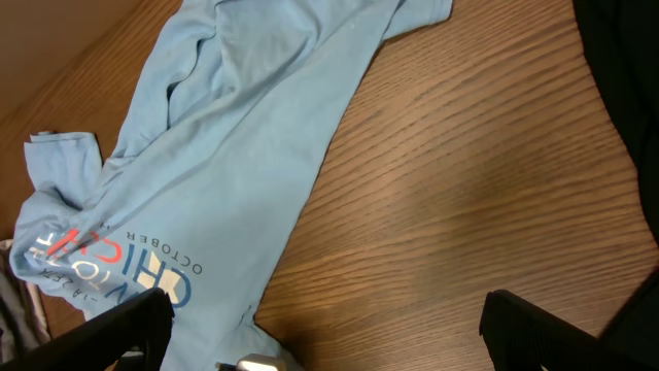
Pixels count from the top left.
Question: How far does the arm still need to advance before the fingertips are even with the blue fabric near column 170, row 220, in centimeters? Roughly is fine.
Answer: 31 cm.

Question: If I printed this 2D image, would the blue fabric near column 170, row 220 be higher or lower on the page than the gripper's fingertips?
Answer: Higher.

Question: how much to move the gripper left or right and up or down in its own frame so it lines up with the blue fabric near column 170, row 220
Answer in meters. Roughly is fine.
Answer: 0.21 m left and 0.15 m down.

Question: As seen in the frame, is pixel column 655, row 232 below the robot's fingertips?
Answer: No.

